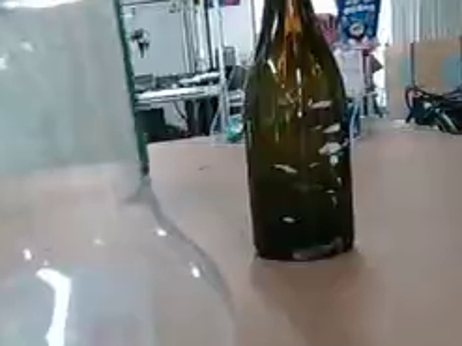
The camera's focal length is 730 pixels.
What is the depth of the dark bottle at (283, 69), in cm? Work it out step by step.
True span: about 6.7 cm
Endpoints: (250, 71), (336, 66)
Span in pixels = sqrt((336 - 250)^2 + (71 - 66)^2) = 86 px
Depth = focal length * true span / span in pixels = 730 * 6.7 / 86 = 56.9 cm
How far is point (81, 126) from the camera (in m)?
0.101
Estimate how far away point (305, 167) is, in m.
0.569
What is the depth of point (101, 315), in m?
0.096
